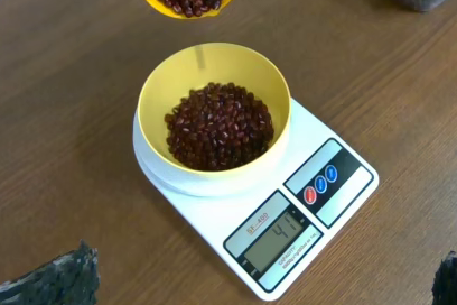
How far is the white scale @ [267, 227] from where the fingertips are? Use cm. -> ~21.6 cm
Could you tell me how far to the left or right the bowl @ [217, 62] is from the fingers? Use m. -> Left 0.048 m
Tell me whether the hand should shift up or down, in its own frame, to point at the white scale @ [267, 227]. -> Down
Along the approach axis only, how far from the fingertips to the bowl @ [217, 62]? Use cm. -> ~25.2 cm
